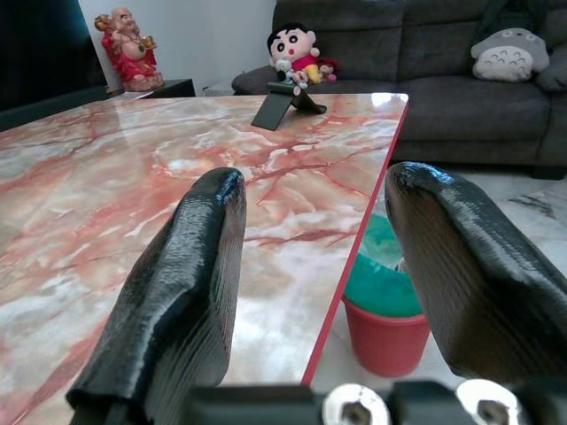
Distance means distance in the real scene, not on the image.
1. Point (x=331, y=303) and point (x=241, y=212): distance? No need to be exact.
About 0.17 m, straight-line.
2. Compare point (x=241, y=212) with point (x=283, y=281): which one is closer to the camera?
Point (x=241, y=212) sits closer.
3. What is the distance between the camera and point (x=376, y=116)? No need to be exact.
Looks like 0.59 m.
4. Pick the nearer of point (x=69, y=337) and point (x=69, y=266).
Point (x=69, y=337) is closest.
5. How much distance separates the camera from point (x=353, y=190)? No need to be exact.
Roughly 0.38 m.
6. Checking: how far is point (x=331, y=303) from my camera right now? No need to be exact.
I'd say 0.25 m.
